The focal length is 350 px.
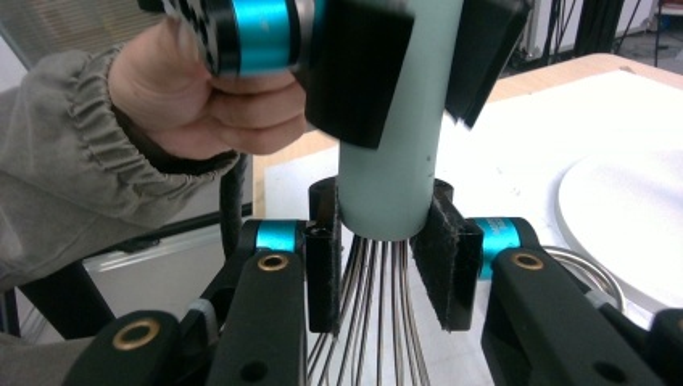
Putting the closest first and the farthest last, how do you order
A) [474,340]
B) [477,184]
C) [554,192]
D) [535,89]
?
1. [474,340]
2. [554,192]
3. [477,184]
4. [535,89]

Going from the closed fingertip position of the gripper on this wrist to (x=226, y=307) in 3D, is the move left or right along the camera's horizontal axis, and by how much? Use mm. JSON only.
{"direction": "left", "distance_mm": 33}

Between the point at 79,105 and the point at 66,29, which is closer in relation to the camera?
the point at 79,105

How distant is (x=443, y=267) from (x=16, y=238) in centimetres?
26.8

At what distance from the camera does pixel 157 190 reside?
0.669ft

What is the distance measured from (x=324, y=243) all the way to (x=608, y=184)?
31.8 cm

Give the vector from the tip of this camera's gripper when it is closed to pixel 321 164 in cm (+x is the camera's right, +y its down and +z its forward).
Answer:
(-3.4, -4.0, 32.2)

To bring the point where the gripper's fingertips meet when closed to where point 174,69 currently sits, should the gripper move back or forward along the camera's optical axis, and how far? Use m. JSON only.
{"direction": "forward", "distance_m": 0.023}

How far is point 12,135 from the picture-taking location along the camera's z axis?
0.188m

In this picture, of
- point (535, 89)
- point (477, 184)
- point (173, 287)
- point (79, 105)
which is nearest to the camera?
point (79, 105)

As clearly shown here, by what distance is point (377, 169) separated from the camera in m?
0.082

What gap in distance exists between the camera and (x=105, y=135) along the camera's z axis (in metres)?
0.174

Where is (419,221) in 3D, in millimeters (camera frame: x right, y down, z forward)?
(20, 8, 91)

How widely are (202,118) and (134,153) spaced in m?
0.043

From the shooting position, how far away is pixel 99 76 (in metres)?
0.167

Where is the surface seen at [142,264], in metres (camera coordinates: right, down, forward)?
(-0.744, 0.271, 1.301)

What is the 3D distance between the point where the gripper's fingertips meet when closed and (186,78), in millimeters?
93

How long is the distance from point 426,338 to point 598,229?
15.7 cm

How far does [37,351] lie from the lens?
0.845ft

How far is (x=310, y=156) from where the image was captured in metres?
0.454

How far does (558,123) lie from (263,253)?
0.435 meters

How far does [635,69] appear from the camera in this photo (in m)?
0.480

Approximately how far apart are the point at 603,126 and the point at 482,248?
0.406m

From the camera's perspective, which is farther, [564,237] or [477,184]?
[477,184]

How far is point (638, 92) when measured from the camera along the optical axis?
1.385 feet

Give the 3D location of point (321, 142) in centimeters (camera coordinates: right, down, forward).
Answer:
(-2.8, -6.8, 48.0)

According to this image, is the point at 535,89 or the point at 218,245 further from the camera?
the point at 218,245
